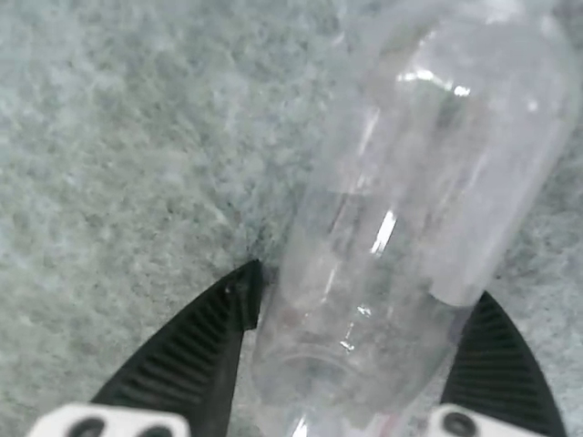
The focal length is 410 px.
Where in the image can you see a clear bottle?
(419,182)

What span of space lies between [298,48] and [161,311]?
0.314 ft

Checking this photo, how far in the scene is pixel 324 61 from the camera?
0.370 feet

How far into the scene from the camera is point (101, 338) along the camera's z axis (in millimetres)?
146

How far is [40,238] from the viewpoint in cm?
13.2

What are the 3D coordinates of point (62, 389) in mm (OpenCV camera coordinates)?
(-89, 64, 154)

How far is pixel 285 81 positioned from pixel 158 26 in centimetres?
3.6

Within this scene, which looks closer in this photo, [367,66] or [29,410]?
[367,66]

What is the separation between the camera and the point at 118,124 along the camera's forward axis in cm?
11.9

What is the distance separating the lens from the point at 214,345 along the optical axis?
97 mm

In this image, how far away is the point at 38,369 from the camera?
0.152 metres

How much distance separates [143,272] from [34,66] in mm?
68

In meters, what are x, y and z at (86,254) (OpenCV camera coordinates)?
(-0.069, 0.011, 0.134)

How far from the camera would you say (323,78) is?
11.4cm

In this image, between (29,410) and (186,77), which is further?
(29,410)

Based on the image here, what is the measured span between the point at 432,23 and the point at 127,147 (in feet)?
0.296

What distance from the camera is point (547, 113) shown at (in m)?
0.111
